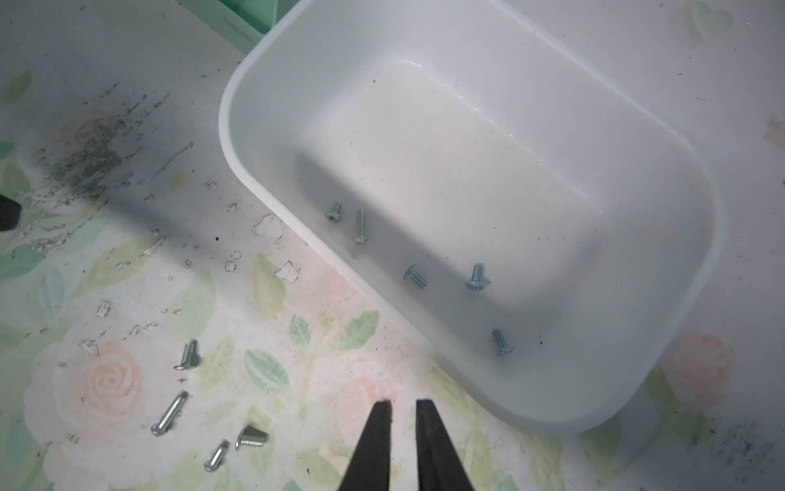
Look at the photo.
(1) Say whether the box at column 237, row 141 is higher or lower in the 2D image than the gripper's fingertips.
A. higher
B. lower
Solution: A. higher
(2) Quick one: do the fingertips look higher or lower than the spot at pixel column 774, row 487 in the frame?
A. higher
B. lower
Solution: A. higher
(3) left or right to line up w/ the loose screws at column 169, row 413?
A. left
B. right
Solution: A. left
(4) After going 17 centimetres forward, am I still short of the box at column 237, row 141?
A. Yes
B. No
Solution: B. No
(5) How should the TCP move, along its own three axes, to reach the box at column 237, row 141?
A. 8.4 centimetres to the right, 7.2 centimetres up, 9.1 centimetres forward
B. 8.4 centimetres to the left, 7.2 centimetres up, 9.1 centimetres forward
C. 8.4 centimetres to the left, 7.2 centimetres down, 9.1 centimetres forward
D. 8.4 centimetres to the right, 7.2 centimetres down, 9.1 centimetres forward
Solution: B. 8.4 centimetres to the left, 7.2 centimetres up, 9.1 centimetres forward
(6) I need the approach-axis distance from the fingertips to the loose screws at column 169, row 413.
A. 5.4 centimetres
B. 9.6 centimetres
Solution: A. 5.4 centimetres
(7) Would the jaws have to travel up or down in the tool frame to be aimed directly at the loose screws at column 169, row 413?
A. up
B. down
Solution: B. down
